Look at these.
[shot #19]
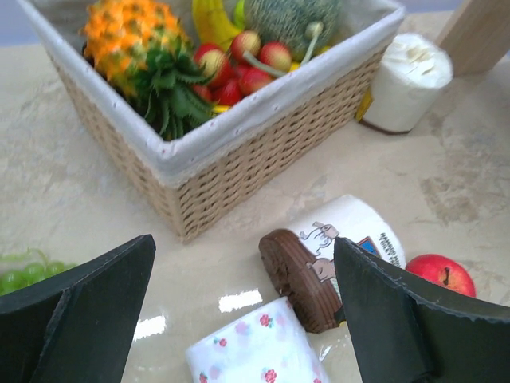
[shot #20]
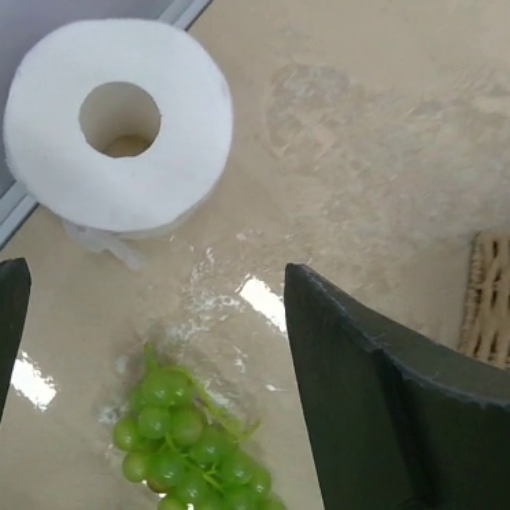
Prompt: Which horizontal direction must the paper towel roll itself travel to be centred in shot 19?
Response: Left

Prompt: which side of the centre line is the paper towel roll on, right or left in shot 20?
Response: Left

